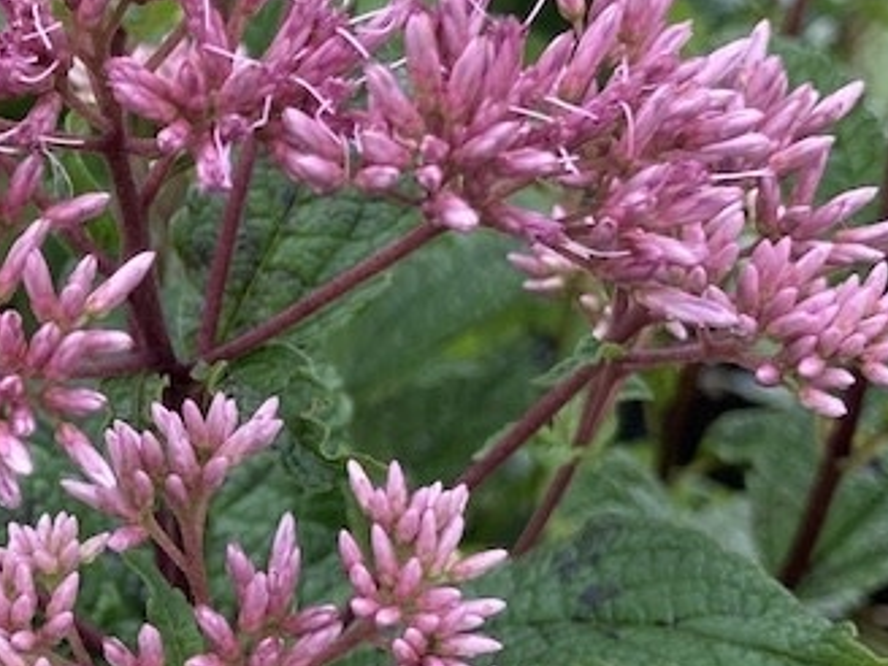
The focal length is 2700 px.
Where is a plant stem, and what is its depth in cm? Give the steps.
Position in the image: (136, 245)
Opposite edges: (101, 87), (171, 399)
Size in the image = √((171 - 101)² + (399 - 87)²) = 320 px
Physical size ≈ 3.0 cm
Depth = focal length × physical size / size in the image = 2700 × 3.0 / 320 = 25.3 cm
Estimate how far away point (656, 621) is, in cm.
25.7
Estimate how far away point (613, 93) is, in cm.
23.8
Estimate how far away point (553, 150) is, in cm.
23.8
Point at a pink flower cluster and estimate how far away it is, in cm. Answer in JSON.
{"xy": [20, 272], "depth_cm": 24.0}
